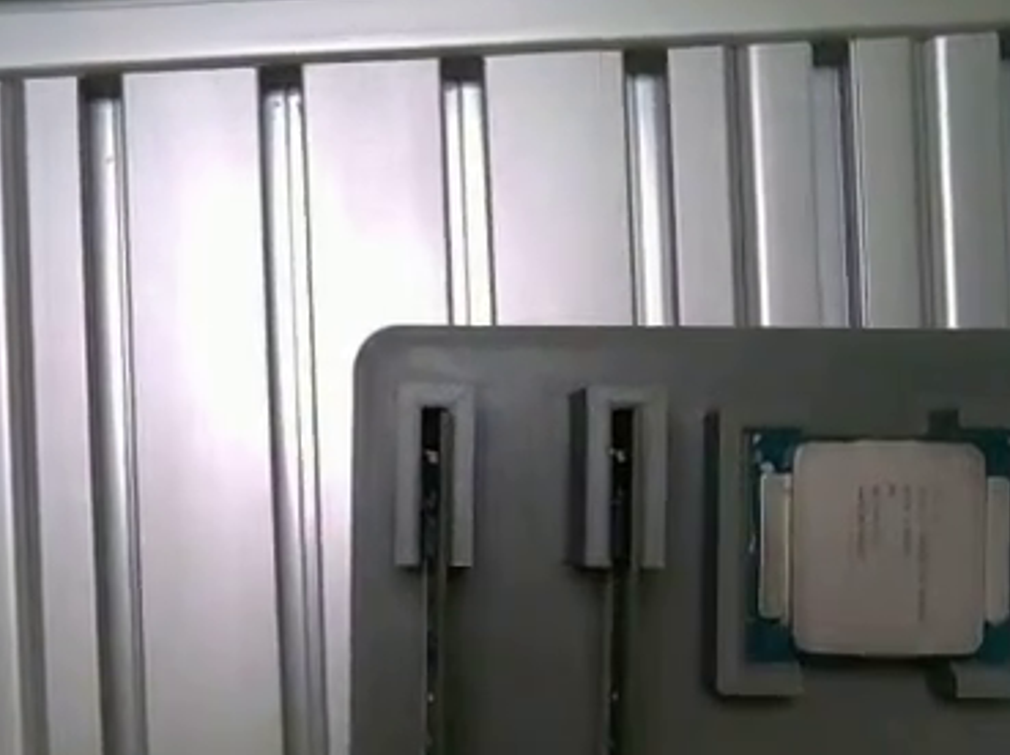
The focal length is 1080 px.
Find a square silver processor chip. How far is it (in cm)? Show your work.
Position in the image: (890, 553)
Edge pixels: (893, 441), (893, 655)
Apparent size = 655 - 441 = 214 px
True size ~ 4.2 cm
Distance from the camera = focal length * true size / apparent size = 1080 * 4.2 / 214 = 21.2 cm
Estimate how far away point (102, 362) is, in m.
0.239
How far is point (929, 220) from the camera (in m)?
0.232
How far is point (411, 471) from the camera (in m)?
0.203
